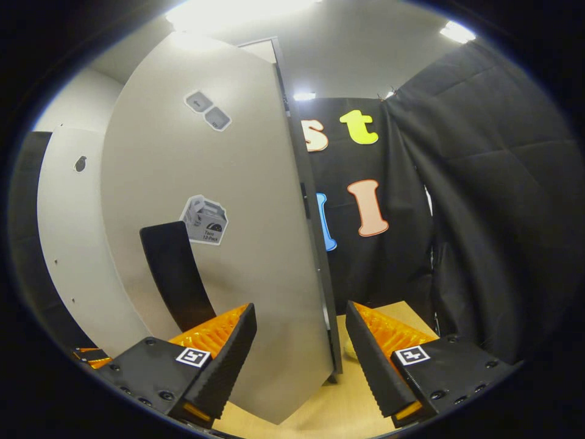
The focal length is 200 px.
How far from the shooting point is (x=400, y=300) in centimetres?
89.4

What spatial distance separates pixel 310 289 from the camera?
0.931ft

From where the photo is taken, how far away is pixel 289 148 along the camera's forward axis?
264 millimetres

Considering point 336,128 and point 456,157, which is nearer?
point 456,157

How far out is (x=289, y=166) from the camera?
0.868 feet

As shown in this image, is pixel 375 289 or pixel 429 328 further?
pixel 375 289

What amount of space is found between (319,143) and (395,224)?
61.1 cm

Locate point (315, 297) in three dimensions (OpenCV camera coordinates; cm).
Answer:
(3.6, 14.2, 28.7)

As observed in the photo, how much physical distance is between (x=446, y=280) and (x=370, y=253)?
455mm

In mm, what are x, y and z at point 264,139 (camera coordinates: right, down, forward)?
(-40, -127, 250)

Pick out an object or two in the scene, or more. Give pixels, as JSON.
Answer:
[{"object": "black handle", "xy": [177, 274]}]

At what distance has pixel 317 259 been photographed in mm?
284

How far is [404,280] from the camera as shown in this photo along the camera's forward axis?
886 millimetres

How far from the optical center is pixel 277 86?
0.253 metres

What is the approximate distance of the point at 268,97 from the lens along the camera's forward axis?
0.816 feet

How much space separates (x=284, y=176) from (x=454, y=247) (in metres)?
0.890

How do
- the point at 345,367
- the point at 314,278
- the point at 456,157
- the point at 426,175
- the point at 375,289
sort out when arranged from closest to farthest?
1. the point at 314,278
2. the point at 345,367
3. the point at 456,157
4. the point at 426,175
5. the point at 375,289

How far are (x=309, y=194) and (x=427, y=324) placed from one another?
3.779 ft
